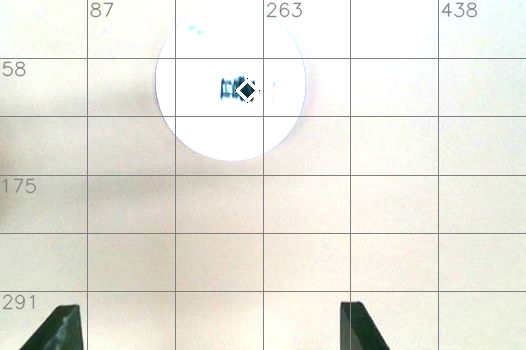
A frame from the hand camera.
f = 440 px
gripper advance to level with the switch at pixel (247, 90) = 15.7 inches
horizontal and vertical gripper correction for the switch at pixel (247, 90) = right 1.0 inches / up 3.6 inches
